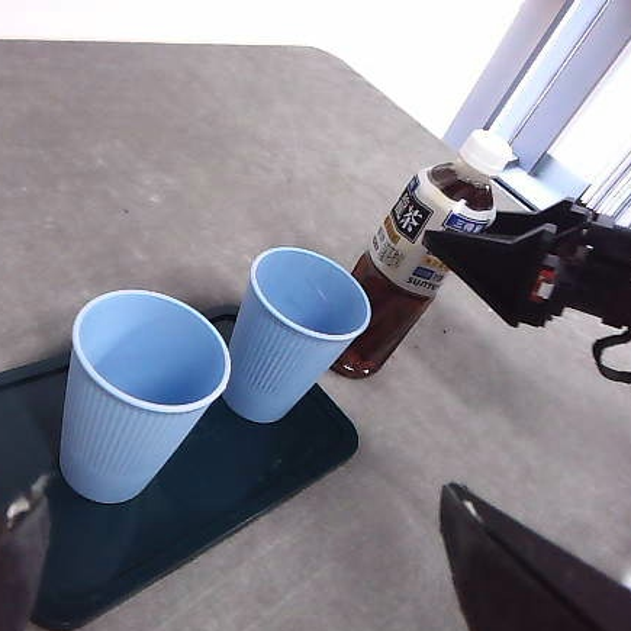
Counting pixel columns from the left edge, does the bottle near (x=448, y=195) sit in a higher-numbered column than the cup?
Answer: yes
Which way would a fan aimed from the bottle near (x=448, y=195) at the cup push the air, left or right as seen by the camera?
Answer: left
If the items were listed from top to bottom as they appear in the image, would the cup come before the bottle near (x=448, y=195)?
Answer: no
